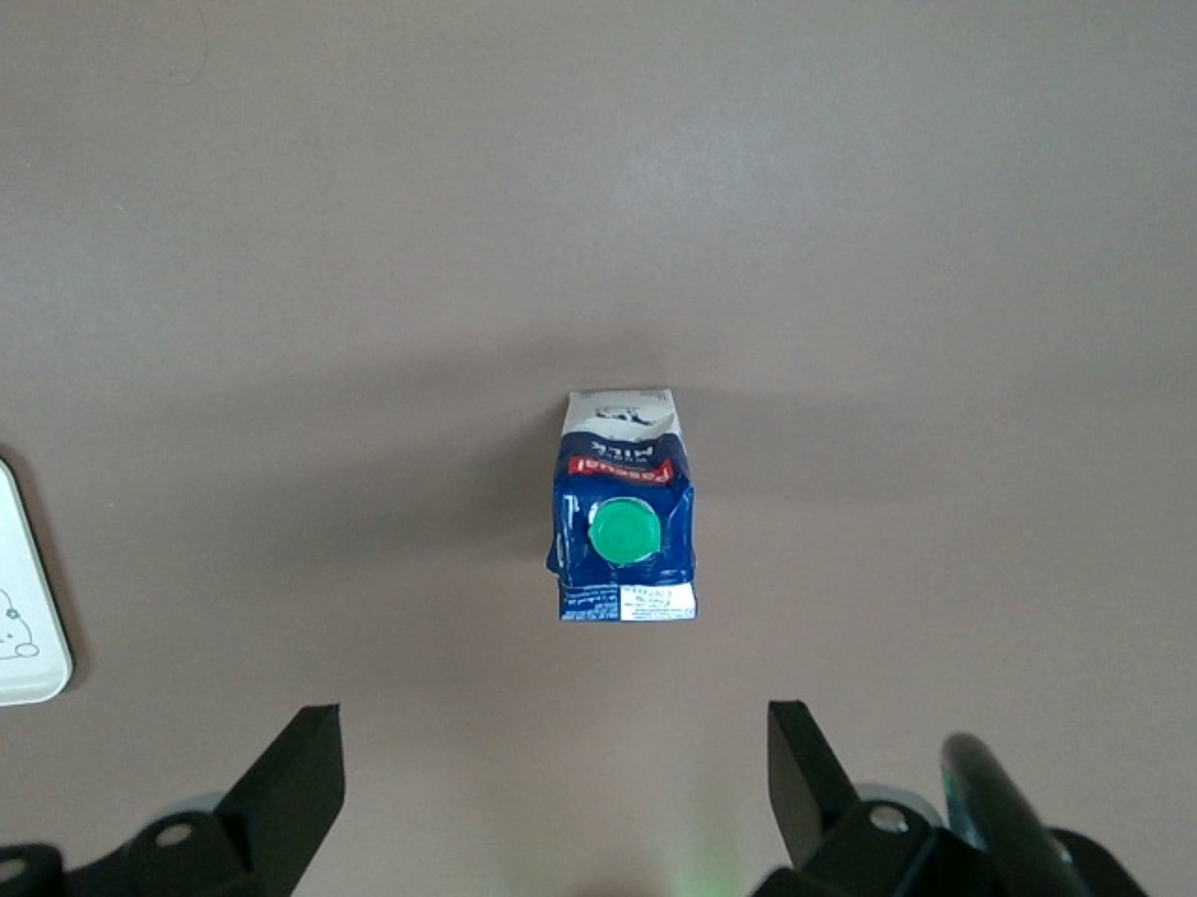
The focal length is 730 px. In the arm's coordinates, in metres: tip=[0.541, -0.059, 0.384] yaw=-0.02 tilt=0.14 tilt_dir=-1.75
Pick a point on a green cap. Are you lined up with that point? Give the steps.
Green cap: at (625, 524)
Where the gripper would land: (586, 463)
Gap right in the image ≈ 0.019 m
Gap up in the image ≈ -0.021 m
Image right, in the arm's axes = (cos(yaw), sin(yaw)) = (cos(-0.02), sin(-0.02)) = (1.000, -0.020)
Image up, in the arm's axes = (-sin(yaw), cos(yaw)) = (0.020, 1.000)
Move = gap right * image right + gap up * image up = 0.019 * (1.000, -0.020) + (-0.021) * (0.020, 1.000) = (0.019, -0.021) m
Target = tip + move = (0.541, -0.059) + (0.019, -0.021) = (0.560, -0.080) m
Length of the move = sqrt(0.019^2 + (-0.021)^2) = 0.028 m
Lined up (within 0.02 m)? 0.028 >= 0.02, so no
